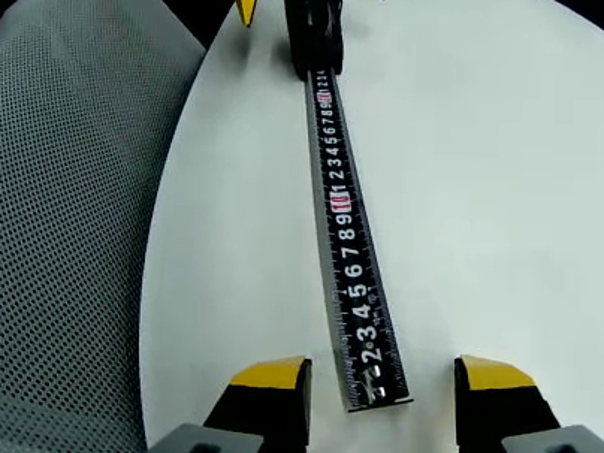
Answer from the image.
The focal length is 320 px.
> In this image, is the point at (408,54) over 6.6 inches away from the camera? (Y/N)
Y
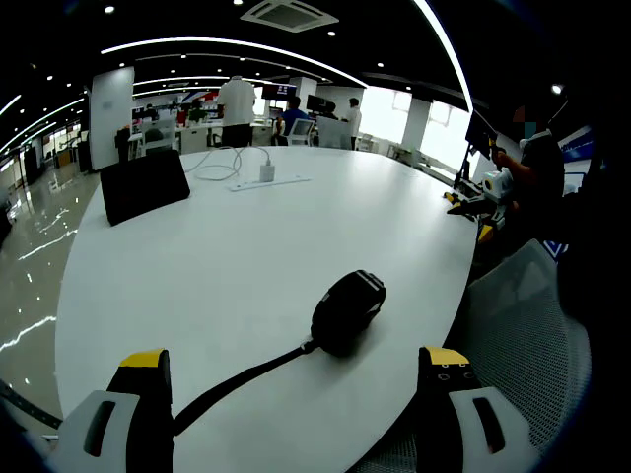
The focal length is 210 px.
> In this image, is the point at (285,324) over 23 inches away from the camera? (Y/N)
N
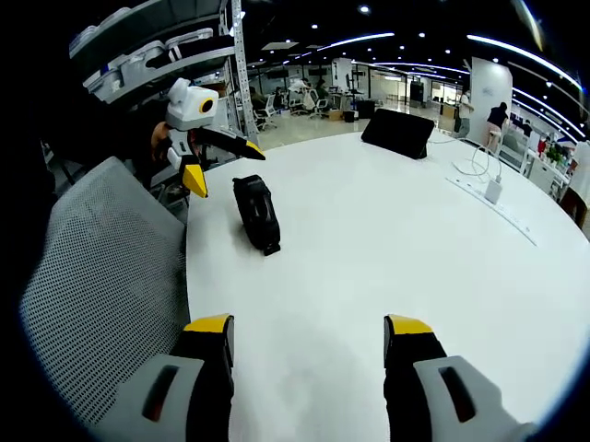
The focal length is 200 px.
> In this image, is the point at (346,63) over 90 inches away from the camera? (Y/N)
Y
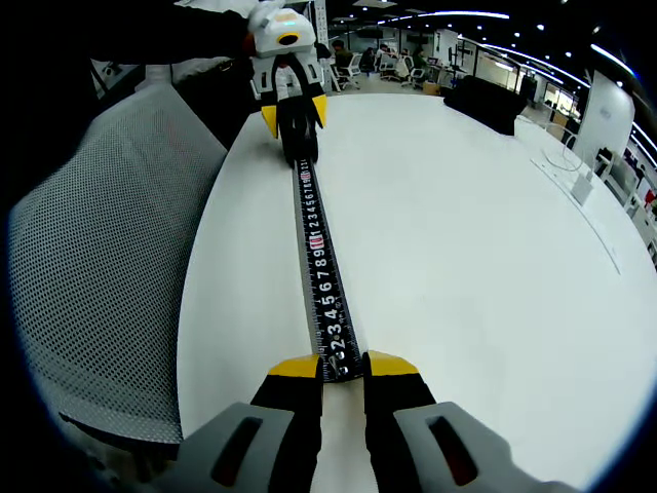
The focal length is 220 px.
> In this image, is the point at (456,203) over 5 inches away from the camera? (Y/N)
Y
